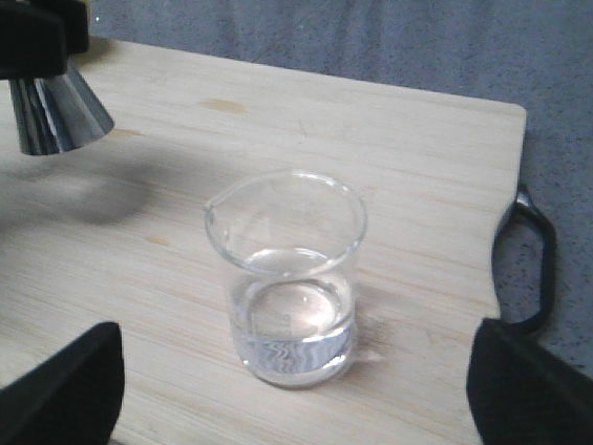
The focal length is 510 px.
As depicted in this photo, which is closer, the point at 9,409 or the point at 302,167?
the point at 9,409

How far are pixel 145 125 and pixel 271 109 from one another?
0.08 metres

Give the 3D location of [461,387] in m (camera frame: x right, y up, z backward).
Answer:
(0.057, -0.057, -0.179)

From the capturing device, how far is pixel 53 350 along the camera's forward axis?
0.20 meters

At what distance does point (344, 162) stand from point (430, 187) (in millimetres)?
50

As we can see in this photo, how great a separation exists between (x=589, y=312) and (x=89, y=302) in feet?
0.70

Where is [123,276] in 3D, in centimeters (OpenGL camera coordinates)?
(-7.5, -2.3, -22.5)

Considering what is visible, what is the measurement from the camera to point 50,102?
8.46 inches

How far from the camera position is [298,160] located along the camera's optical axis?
11.35 inches

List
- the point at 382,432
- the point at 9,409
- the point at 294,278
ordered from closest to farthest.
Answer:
the point at 9,409
the point at 294,278
the point at 382,432

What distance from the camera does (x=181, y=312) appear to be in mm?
209

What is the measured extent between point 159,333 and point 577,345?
0.17m

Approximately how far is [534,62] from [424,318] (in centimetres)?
31.2

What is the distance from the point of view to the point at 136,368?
19.0 cm

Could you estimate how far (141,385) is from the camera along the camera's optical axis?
0.18 metres

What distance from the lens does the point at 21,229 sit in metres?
0.25

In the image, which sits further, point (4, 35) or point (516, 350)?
point (4, 35)

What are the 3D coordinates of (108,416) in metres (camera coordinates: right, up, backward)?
(-0.038, -0.039, -0.106)

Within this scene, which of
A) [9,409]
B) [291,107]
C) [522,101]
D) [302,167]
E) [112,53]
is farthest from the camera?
[112,53]

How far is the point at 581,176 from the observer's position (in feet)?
0.99

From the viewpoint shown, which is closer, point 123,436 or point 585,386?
point 585,386

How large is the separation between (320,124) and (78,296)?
172 millimetres

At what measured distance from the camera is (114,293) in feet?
0.72
